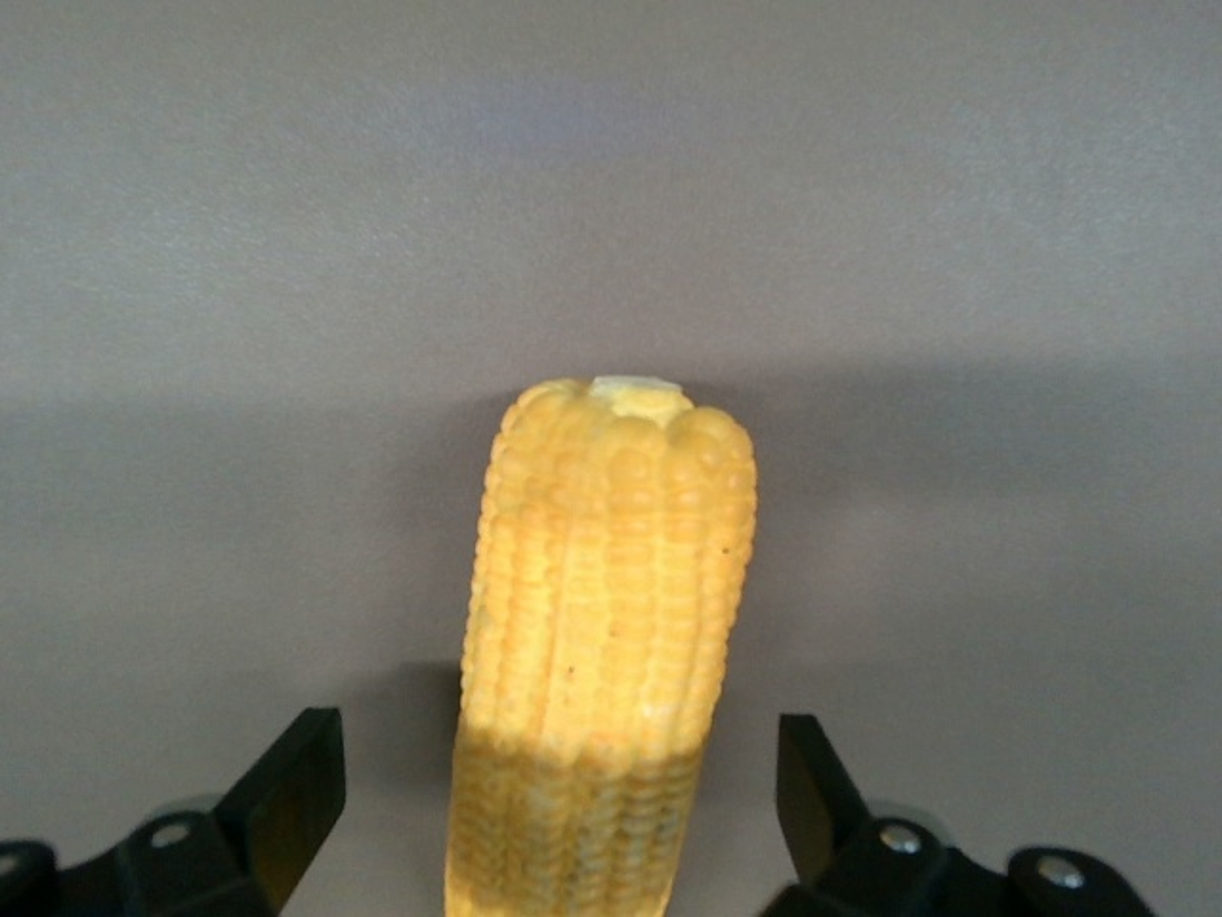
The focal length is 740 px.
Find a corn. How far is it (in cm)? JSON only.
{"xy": [617, 516], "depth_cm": 11.9}
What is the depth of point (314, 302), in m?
0.16
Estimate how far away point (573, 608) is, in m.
0.12
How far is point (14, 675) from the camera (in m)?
0.17
